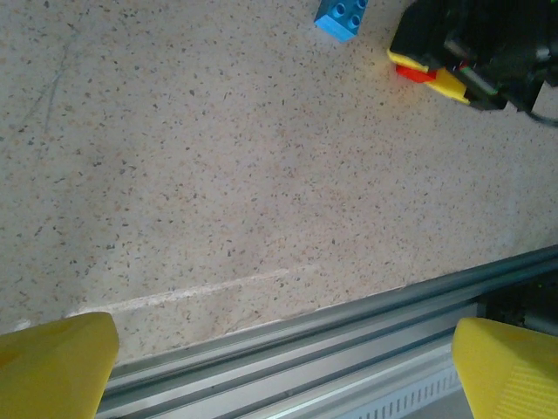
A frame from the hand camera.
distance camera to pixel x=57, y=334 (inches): 3.0
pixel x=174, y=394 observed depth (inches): 10.6
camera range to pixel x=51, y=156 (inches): 8.3
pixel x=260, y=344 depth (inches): 11.7
